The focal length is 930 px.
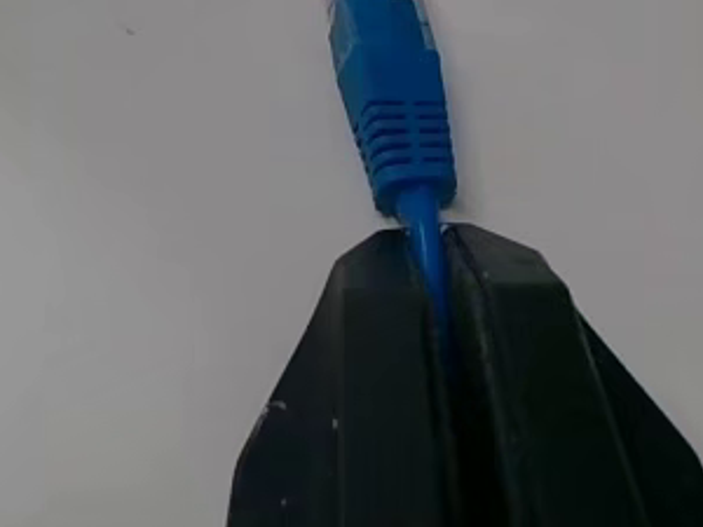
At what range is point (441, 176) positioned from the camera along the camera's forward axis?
0.336 ft

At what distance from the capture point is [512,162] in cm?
11.4

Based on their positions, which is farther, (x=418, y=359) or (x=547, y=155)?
(x=547, y=155)

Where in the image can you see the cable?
[392,83]

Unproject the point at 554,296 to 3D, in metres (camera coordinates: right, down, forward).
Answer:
(0.016, 0.003, 0.075)

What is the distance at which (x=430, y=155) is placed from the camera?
0.10 metres

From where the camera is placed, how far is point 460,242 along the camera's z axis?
9.2cm

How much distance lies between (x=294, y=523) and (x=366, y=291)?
23 mm

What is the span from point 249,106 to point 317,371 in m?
0.05

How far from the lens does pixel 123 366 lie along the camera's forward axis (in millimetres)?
98

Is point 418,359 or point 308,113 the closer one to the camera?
point 418,359

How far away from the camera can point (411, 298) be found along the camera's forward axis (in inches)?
3.08

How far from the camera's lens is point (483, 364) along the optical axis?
0.235 feet

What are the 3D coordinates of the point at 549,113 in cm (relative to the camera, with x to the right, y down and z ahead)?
(2.6, -1.9, 11.9)

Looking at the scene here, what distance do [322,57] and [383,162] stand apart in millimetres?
25

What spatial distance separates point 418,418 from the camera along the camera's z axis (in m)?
0.07

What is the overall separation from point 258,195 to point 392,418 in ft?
0.16
